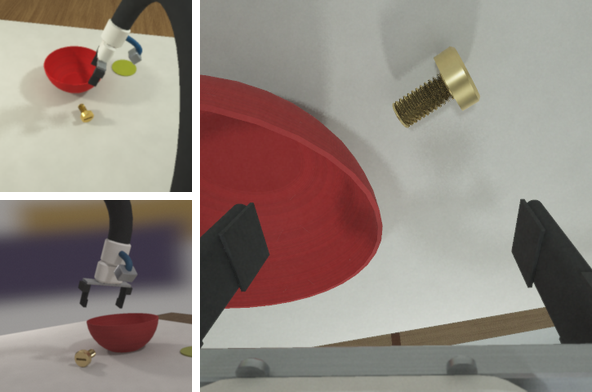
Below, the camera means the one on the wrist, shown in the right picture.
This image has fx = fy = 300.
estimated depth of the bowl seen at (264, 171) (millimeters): 247
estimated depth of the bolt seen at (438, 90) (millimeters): 186
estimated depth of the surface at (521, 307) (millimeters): 612
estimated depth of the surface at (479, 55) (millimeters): 198
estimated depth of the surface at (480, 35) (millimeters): 188
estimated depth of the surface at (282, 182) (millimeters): 258
